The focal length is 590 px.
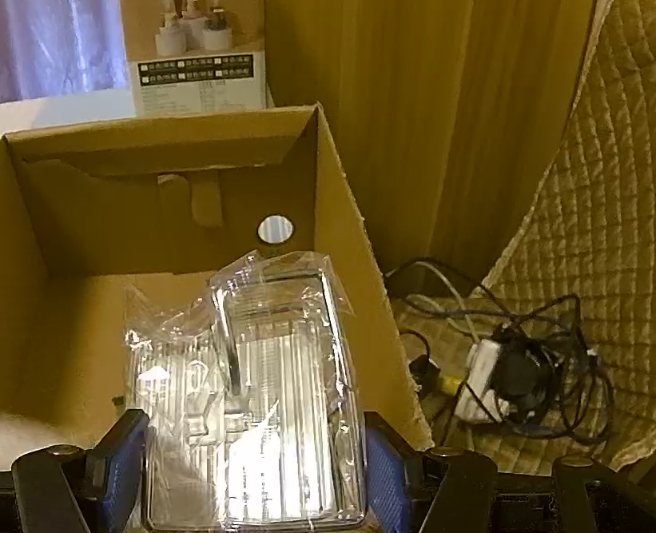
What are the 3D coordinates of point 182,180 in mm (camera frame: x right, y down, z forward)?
(-95, -57, 385)

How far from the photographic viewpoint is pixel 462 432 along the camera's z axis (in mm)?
723

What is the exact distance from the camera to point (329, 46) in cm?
71.0

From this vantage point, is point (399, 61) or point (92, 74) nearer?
point (399, 61)

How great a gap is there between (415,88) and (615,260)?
0.341m

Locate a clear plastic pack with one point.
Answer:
[256,408]

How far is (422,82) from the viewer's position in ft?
2.537

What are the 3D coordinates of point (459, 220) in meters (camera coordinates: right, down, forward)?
(0.212, -0.073, 0.952)

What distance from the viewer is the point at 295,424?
13.9 centimetres

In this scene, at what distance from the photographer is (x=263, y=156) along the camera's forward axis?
38.3cm

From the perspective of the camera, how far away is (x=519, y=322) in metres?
0.801

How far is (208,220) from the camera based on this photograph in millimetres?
408

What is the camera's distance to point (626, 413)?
638 millimetres

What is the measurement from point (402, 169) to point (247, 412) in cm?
75.0

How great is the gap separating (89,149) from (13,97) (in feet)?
4.495

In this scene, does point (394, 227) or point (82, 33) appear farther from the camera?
point (82, 33)

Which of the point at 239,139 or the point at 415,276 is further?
the point at 415,276

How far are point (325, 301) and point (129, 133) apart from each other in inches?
10.14
